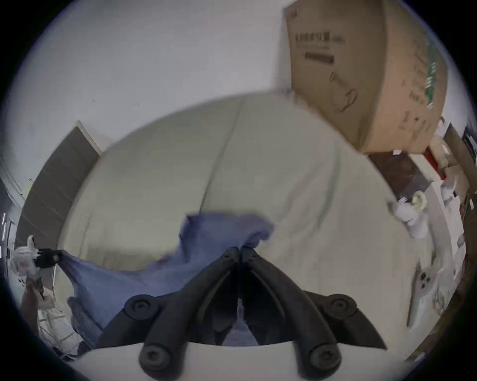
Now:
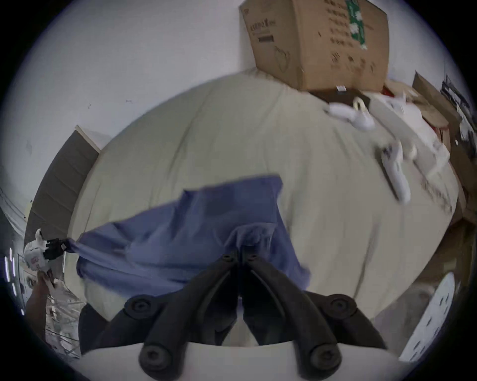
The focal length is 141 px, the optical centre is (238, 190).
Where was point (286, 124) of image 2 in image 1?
[349, 235]
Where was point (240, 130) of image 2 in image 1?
[286, 233]
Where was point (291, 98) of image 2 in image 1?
[352, 167]
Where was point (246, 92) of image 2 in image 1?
[290, 136]
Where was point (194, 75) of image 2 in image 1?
[217, 85]
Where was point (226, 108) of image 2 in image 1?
[262, 164]
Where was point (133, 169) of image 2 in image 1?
[124, 227]
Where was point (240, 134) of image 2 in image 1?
[286, 244]
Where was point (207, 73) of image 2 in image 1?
[232, 86]
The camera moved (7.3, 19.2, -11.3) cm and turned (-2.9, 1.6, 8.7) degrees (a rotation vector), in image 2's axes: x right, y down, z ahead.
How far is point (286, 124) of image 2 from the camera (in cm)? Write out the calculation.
In image 1: (349, 235)
Lens distortion: too large to triangulate
Estimated depth ≈ 29.7 cm
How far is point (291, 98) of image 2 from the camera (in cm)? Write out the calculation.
In image 1: (352, 167)
Lens distortion: too large to triangulate
Estimated depth ≈ 36.8 cm
